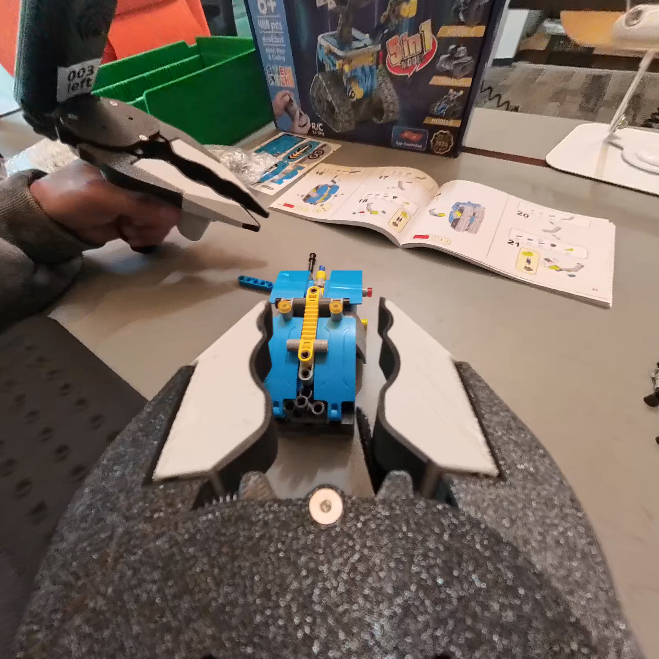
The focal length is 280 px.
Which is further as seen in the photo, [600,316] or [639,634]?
[600,316]

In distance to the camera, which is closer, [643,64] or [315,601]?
[315,601]

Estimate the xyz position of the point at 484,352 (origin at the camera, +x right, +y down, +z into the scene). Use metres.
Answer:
(0.122, 0.018, 0.218)

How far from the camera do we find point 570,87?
2280 mm

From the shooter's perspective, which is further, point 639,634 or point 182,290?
point 182,290

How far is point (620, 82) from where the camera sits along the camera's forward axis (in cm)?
226.3

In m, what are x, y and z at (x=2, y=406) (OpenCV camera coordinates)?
(-0.232, 0.055, 0.197)

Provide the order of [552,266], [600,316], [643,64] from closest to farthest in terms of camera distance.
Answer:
[600,316]
[552,266]
[643,64]

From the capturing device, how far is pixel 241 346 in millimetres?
99

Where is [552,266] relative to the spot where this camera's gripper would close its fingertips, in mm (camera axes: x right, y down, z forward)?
(212, -44, 109)

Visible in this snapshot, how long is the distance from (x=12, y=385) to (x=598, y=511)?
39.5 centimetres

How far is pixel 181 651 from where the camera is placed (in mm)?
37

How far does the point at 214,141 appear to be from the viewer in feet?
1.482

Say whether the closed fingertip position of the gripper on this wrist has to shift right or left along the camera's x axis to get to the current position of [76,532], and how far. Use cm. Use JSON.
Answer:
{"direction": "left", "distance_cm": 4.6}

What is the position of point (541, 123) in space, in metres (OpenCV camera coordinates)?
(0.341, -0.331, 0.444)

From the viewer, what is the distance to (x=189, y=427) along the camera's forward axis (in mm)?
71

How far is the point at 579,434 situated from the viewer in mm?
178

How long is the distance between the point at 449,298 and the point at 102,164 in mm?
298

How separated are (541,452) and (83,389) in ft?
0.877

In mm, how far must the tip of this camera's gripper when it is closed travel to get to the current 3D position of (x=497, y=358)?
149

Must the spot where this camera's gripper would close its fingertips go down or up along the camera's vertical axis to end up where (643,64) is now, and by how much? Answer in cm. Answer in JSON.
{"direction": "up", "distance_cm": 25.5}

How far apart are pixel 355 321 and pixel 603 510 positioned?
0.175 meters

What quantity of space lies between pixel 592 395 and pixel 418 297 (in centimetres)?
14.1

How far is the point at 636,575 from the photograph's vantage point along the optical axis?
13.9 cm

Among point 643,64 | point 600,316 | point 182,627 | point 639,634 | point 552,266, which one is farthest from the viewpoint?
point 643,64

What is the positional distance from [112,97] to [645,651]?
816 millimetres

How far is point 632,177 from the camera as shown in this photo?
13.13 inches
